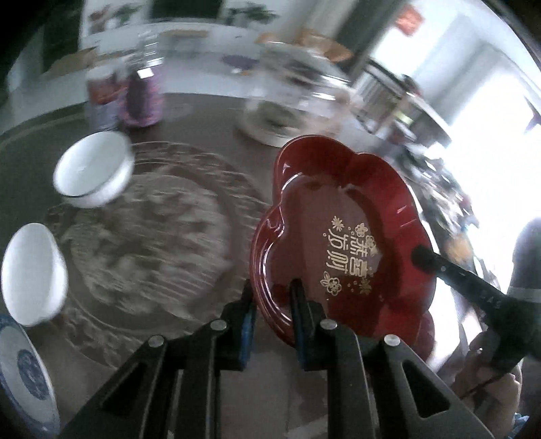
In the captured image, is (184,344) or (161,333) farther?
(161,333)

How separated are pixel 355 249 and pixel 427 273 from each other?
0.07 meters

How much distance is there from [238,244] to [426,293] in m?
0.22

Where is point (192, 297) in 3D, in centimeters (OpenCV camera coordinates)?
(-9.1, 7.4, 21.3)

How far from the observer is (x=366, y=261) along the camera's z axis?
0.16 m

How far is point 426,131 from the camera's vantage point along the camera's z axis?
7.212 ft

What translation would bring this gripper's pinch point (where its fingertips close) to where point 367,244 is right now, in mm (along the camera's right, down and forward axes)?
(83, -24, 40)

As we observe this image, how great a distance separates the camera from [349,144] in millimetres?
504

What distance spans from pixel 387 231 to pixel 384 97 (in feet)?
6.88

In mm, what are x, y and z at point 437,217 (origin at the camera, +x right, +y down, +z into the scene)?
(590, -50, 577)

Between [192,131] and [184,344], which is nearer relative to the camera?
[184,344]

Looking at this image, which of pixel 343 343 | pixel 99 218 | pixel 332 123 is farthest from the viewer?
pixel 332 123

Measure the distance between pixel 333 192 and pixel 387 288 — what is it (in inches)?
3.83

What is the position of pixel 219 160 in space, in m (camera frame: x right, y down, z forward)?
(-0.087, -0.115, 0.314)

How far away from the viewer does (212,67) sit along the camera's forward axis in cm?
151.4

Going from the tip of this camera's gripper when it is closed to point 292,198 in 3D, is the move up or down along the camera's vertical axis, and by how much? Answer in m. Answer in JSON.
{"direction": "up", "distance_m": 0.060}

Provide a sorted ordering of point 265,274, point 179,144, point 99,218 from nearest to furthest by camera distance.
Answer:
point 265,274 → point 99,218 → point 179,144

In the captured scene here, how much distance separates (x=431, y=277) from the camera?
14.2cm

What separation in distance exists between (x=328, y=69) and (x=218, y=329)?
1.223 ft

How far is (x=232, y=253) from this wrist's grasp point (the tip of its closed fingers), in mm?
135

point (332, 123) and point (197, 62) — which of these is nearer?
point (332, 123)

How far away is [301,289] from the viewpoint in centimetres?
10.8

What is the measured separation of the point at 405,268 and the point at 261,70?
349 mm

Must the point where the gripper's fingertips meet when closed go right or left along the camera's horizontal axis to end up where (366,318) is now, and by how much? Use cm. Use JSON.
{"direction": "right", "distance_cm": 7.2}

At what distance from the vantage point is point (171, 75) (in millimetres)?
1260

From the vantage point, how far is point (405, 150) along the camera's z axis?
706mm

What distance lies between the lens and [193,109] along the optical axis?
1.161 ft
